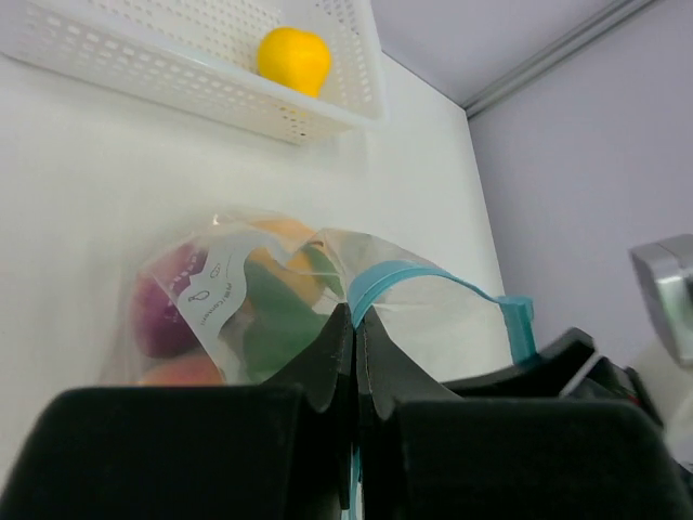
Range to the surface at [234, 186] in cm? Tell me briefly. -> Looking through the camera, the surface at [234, 186] is about 39.8 cm away.
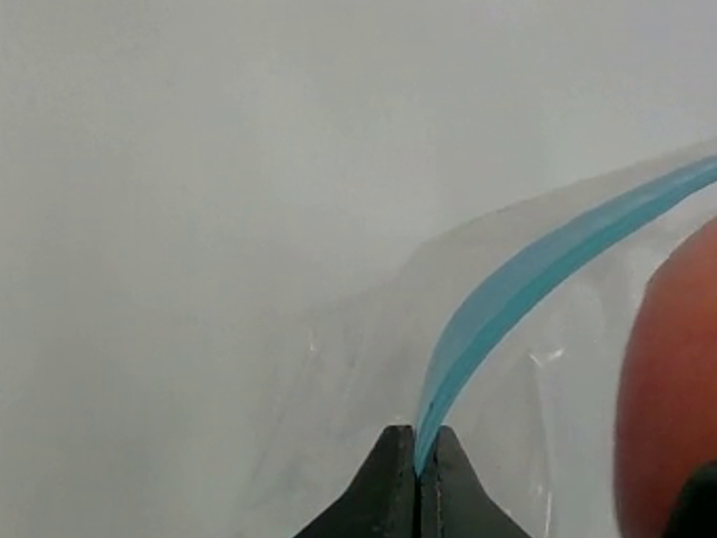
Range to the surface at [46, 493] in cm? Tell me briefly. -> Looking through the camera, the surface at [46, 493] is about 25.3 cm away.
